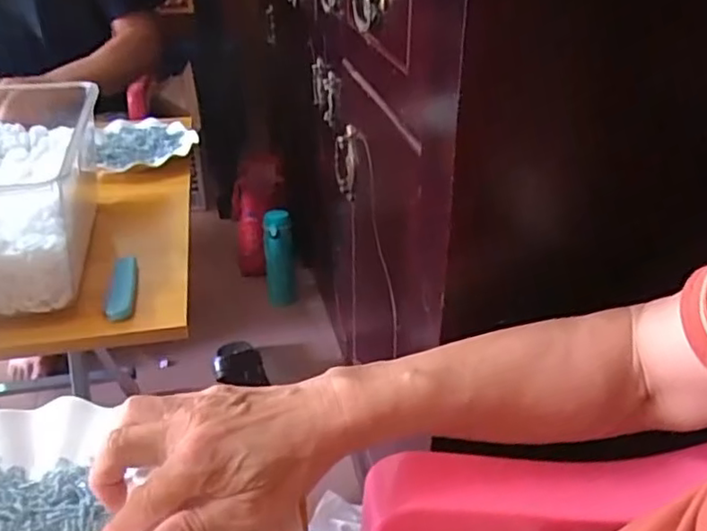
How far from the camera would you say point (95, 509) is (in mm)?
387

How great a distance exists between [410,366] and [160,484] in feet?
0.56

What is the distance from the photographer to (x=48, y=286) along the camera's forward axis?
54.5 centimetres

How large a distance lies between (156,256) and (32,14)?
775mm

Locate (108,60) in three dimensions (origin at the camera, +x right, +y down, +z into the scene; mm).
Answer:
(-452, -377, 1160)

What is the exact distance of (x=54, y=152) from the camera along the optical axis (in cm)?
69.4

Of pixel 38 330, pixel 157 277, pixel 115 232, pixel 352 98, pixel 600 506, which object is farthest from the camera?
pixel 352 98

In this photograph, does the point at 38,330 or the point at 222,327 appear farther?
the point at 222,327

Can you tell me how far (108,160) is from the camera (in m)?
0.86

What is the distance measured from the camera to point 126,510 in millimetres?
356

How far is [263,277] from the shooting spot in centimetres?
146.9

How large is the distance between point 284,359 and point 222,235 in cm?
31.5

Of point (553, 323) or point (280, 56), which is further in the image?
point (280, 56)

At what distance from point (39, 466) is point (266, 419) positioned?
0.563 feet

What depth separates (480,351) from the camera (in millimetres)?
427

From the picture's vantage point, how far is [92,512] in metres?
0.39

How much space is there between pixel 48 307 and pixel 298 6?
2.813 ft

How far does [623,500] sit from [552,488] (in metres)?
0.05

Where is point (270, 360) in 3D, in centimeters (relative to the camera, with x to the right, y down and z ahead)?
(-18.1, 20.7, 137.8)

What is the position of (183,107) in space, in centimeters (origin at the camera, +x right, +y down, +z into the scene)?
(-42.7, -39.8, 158.3)

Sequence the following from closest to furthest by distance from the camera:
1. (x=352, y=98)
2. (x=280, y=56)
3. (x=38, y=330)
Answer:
(x=38, y=330)
(x=352, y=98)
(x=280, y=56)

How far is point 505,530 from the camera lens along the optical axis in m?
0.42
